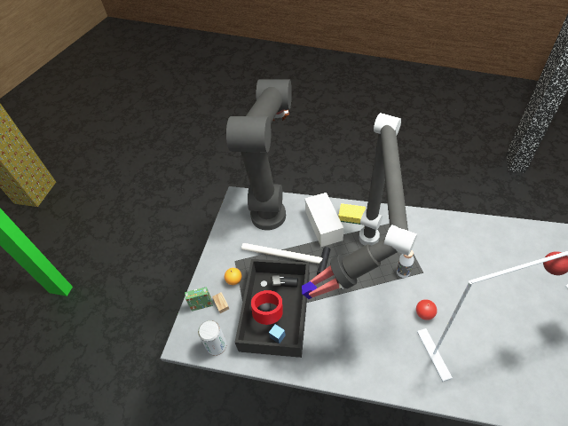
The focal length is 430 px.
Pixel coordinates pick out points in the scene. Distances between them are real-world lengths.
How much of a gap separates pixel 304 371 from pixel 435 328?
1.422 feet

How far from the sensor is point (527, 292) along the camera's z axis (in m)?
1.401

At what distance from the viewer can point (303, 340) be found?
4.415ft

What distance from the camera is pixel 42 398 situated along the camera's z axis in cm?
210.4

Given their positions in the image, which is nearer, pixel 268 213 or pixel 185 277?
pixel 268 213

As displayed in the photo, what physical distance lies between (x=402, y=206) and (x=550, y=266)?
0.370 meters

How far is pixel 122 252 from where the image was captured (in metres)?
2.636

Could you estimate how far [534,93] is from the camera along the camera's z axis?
2.497 metres

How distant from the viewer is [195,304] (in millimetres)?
1425

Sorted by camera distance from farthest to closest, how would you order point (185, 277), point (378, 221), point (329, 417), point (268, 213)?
point (185, 277) → point (329, 417) → point (268, 213) → point (378, 221)

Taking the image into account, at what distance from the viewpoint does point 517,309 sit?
1.367m

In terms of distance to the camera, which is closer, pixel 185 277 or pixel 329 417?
pixel 329 417

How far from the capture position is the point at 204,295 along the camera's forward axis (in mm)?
1393

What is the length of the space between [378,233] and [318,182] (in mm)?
1367

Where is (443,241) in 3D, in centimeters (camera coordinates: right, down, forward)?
(57.9, 10.5, 155.1)

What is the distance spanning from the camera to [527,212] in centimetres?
259.0

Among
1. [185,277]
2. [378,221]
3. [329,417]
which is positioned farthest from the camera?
[185,277]

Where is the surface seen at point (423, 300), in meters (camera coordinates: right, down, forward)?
(0.444, 0.278, 1.356)

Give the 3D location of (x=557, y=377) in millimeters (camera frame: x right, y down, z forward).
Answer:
(788, 474, 1228)

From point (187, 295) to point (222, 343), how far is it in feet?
0.653

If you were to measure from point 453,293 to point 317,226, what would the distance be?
50.7 centimetres

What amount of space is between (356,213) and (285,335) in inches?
21.15

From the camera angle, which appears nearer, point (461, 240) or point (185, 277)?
point (461, 240)
